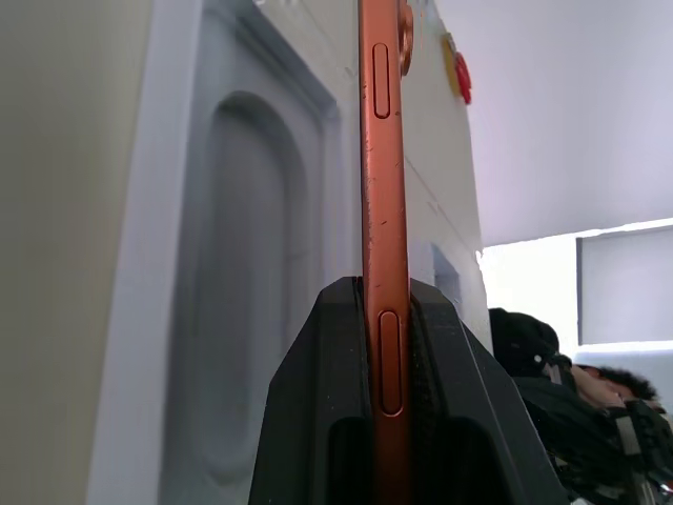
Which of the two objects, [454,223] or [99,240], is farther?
[454,223]

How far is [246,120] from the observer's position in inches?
6.39

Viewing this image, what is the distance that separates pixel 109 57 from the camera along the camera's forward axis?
115 millimetres

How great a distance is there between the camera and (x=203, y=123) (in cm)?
13.7

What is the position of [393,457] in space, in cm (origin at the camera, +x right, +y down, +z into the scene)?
(0.9, 3.2, 6.6)

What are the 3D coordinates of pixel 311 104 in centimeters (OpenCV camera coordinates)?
(-1.3, -7.9, 21.7)

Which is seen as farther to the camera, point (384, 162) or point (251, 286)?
point (251, 286)

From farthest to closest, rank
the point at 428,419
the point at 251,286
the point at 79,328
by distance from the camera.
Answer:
the point at 251,286, the point at 79,328, the point at 428,419

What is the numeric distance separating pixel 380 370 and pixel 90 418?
73mm

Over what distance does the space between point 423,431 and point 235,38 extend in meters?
0.155

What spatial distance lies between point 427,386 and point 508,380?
0.045ft

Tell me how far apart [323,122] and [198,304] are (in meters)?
0.139

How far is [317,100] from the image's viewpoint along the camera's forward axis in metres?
0.219

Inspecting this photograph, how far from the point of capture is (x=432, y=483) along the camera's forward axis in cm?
5.9

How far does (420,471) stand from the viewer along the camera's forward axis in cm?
6.3

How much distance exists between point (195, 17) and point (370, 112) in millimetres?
92

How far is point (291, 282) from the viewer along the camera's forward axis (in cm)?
17.6

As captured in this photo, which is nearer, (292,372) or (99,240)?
(292,372)

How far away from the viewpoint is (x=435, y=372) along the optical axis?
6.0 cm

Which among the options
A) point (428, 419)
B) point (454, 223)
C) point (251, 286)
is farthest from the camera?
point (454, 223)

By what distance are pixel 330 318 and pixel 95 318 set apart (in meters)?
0.066

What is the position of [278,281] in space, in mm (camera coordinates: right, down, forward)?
(-24, 11, 168)

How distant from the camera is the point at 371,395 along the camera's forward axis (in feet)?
0.221
